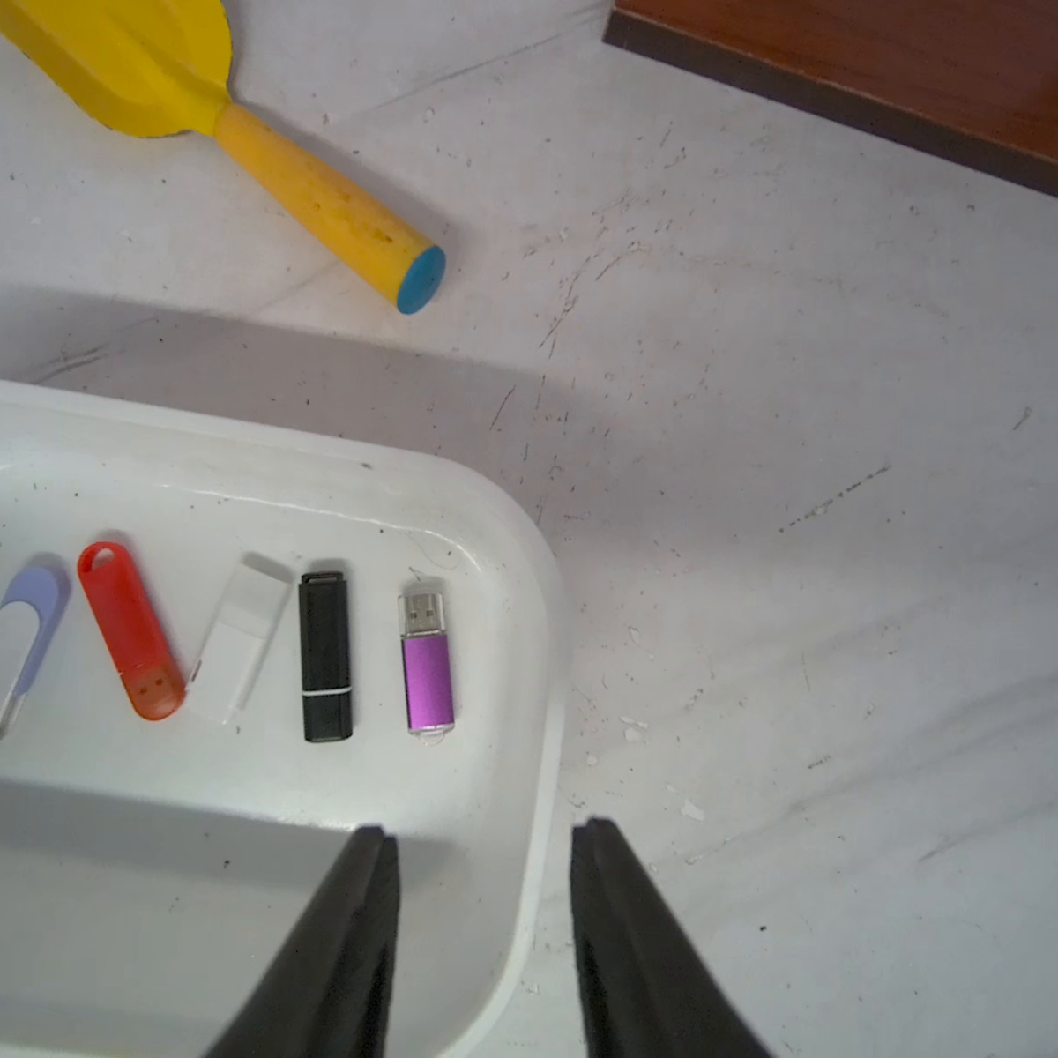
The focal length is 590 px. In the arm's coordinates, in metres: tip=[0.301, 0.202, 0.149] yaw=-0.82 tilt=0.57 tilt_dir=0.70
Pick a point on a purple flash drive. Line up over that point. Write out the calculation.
Purple flash drive: at (423, 604)
Going straight down, the gripper lands at: (472, 701)
Gap right in the image ≈ -0.019 m
Gap up in the image ≈ 0.034 m
Image right, in the arm's axes = (cos(yaw), sin(yaw)) = (cos(-0.82), sin(-0.82)) = (0.682, -0.731)
Image up, in the arm's axes = (-sin(yaw), cos(yaw)) = (0.731, 0.682)
Move = gap right · image right + gap up · image up = -0.019 · (0.682, -0.731) + 0.034 · (0.731, 0.682) = (0.012, 0.037) m
Goal = tip + move = (0.301, 0.202) + (0.012, 0.037) = (0.313, 0.239) m
Distance to move = √(0.012² + 0.037²) = 0.039 m
Lined up before the move (within 0.02 m)? 0.039 ≥ 0.02, so no
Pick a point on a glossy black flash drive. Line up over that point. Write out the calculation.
Glossy black flash drive: at (324, 592)
Going straight down, the gripper lands at: (472, 701)
Gap right in the image ≈ -0.055 m
Gap up in the image ≈ 0.038 m
Image right, in the arm's axes = (cos(yaw), sin(yaw)) = (cos(-0.82), sin(-0.82)) = (0.682, -0.731)
Image up, in the arm's axes = (-sin(yaw), cos(yaw)) = (0.731, 0.682)
Move = gap right · image right + gap up · image up = -0.055 · (0.682, -0.731) + 0.038 · (0.731, 0.682) = (-0.010, 0.066) m
Goal = tip + move = (0.301, 0.202) + (-0.010, 0.066) = (0.291, 0.268) m
Distance to move = √((-0.010)² + 0.066²) = 0.067 m
Lined up before the move (within 0.02 m)? 0.067 ≥ 0.02, so no
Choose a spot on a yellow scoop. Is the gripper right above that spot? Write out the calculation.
Yellow scoop: at (141, 56)
Going straight down, the gripper lands at: (472, 701)
Gap right in the image ≈ -0.132 m
Gap up in the image ≈ 0.231 m
Image right, in the arm's axes = (cos(yaw), sin(yaw)) = (cos(-0.82), sin(-0.82)) = (0.682, -0.731)
Image up, in the arm's axes = (-sin(yaw), cos(yaw)) = (0.731, 0.682)
Move = gap right · image right + gap up · image up = -0.132 · (0.682, -0.731) + 0.231 · (0.731, 0.682) = (0.079, 0.254) m
Goal = tip + move = (0.301, 0.202) + (0.079, 0.254) = (0.380, 0.456) m
Distance to move = √(0.079² + 0.254²) = 0.266 m
Lined up (within 0.02 m)? 0.266 ≥ 0.02, so no
